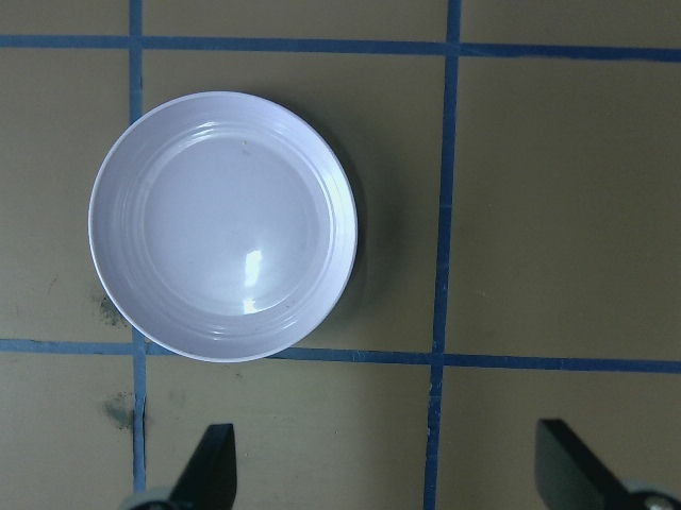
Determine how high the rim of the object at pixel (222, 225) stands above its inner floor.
roughly 0.9 inches

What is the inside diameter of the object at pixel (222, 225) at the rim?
roughly 7.5 inches

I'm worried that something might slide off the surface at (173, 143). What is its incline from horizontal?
roughly 30°

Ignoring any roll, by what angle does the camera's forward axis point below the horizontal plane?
roughly 84°

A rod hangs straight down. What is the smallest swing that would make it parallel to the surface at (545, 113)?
roughly 90°

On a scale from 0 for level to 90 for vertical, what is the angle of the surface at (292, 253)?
roughly 1°

